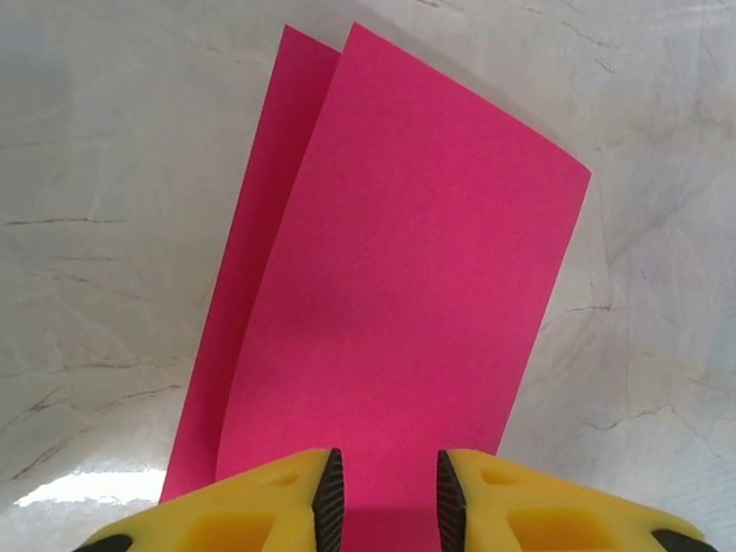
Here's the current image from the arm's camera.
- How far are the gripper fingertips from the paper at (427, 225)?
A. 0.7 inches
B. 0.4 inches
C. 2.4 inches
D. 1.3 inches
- C
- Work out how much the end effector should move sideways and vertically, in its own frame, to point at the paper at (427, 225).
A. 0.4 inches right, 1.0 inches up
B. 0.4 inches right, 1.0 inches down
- A
